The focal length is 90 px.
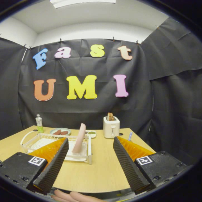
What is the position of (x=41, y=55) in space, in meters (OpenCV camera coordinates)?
(-0.831, -0.769, 0.926)

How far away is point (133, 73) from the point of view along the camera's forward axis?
42.32 inches

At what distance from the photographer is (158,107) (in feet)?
3.119

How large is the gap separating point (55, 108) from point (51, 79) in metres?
0.419

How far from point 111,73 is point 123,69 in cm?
18.4

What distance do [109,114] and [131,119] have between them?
417mm

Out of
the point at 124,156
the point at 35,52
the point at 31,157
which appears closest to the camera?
the point at 31,157

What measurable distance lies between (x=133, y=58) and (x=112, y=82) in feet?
1.826

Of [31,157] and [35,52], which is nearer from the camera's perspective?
[31,157]

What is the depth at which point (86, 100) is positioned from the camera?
3.352 ft

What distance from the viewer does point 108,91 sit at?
1.051 meters

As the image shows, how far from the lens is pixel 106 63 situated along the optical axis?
3.501ft

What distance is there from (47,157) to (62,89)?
1.025 metres

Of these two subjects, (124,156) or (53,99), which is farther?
(53,99)

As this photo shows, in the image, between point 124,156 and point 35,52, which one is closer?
point 124,156

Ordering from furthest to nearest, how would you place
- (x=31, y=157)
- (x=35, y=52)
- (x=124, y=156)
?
(x=35, y=52) > (x=124, y=156) > (x=31, y=157)

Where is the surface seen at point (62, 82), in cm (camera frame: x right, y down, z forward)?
(-45.8, -26.4, 98.8)

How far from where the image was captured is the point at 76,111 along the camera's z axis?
1.003 meters

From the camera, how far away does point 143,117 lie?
1067 millimetres

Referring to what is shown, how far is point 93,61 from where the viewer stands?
3.413 ft

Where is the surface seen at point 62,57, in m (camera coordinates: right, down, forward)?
(-0.491, -0.671, 0.975)

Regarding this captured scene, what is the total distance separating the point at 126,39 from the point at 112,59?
2.033 feet

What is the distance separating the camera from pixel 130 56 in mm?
1089
